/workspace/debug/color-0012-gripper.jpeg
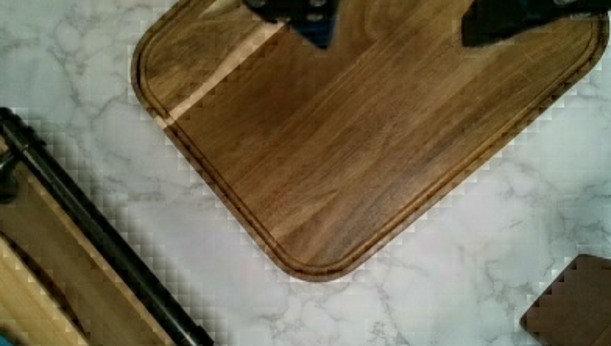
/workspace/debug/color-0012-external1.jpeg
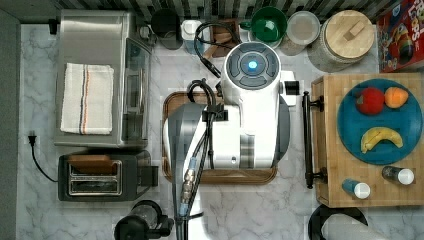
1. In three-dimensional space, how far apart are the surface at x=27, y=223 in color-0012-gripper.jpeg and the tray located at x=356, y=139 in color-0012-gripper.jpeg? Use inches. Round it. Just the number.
12
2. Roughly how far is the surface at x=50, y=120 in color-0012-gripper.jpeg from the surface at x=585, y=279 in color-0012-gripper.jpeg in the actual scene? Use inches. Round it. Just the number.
21
